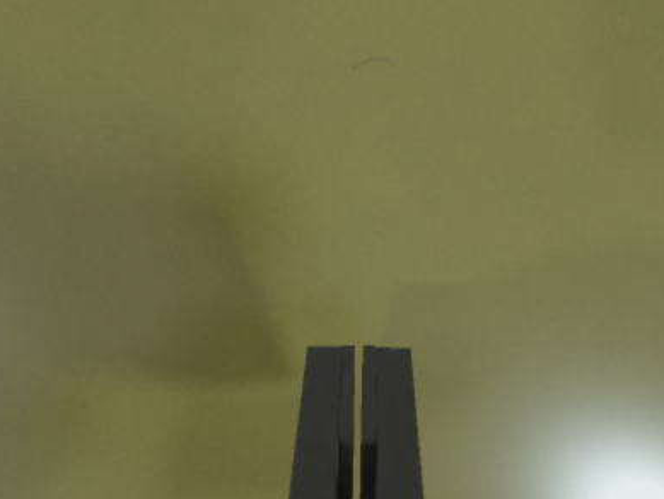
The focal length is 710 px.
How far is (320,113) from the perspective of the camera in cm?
11.9

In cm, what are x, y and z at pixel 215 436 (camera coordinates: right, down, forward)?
(-2.0, 3.2, 12.0)

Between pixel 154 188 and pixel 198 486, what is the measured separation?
2.00 inches

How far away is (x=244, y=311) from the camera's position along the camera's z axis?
11.9 cm

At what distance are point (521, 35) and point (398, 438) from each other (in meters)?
0.076

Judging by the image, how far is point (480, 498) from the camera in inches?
4.96

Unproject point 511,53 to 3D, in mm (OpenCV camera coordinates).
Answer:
(30, -33, 122)

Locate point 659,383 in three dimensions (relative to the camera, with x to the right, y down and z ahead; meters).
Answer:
(0.060, 0.025, 0.129)

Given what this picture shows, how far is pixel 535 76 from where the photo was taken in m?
0.122

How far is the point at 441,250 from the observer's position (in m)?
0.122

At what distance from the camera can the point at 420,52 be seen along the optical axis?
0.120 meters

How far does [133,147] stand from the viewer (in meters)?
0.116

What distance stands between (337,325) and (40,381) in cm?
5.0

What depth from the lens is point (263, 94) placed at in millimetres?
118

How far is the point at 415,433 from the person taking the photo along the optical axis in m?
0.079
